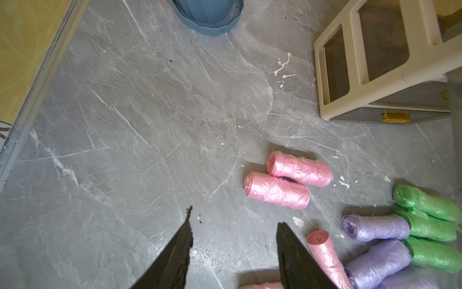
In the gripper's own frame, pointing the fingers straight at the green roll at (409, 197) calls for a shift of 32 cm to the right and 13 cm down.
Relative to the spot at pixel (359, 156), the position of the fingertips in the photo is lower.
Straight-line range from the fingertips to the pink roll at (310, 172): 21 cm.
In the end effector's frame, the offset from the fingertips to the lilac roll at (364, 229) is 21 cm to the right, 15 cm down and 11 cm forward.
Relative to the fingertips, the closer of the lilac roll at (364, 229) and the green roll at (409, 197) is the lilac roll.
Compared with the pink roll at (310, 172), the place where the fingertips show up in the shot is lower.
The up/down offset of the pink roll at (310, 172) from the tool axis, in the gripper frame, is 7 cm down.
